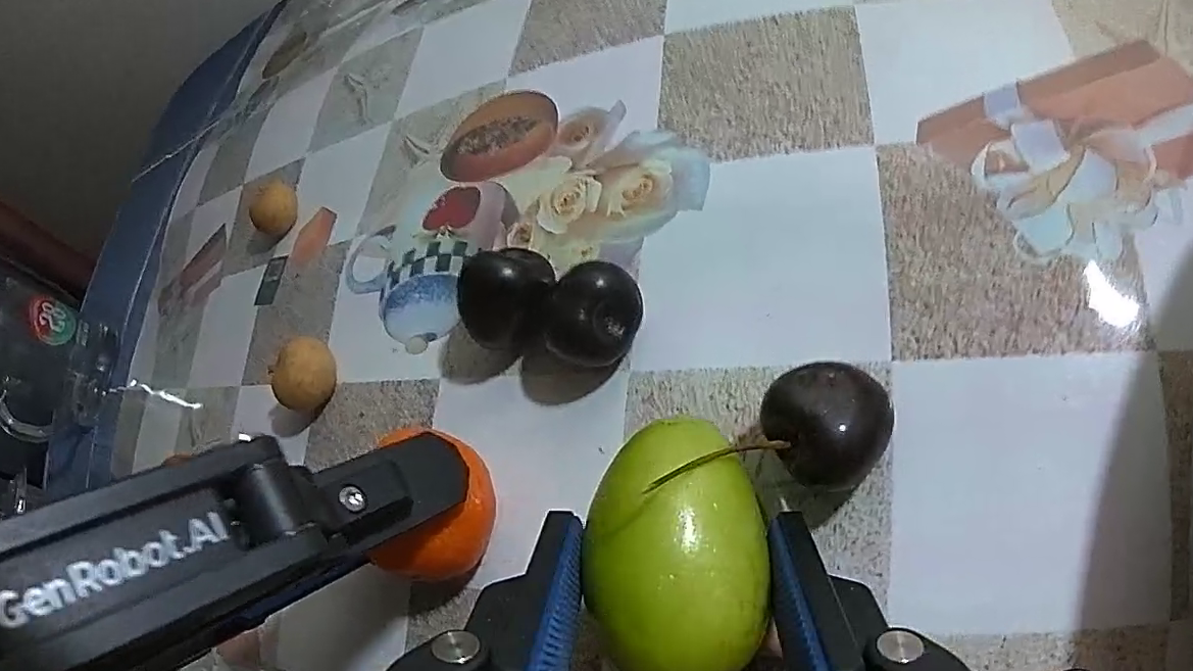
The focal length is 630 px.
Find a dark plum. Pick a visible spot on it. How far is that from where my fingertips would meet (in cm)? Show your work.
Where the fingertips would meet: pixel (673, 542), depth ~ 12.9 cm
Dark plum: pixel (826, 423), depth ~ 12.0 cm
Ahead = object depth - fingertip depth = 12.0 - 12.9 = -0.9 cm
Right of the fingertips ~ 3.0 cm
Down from the fingertips ~ -2.6 cm
Distance = sqrt(ahead**2 + right**2 + down**2) = sqrt((-0.9)**2 + 3.0**2 + (-2.6)**2) = 4.1 cm
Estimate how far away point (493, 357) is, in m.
0.183
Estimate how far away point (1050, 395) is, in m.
0.122
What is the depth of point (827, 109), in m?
0.166
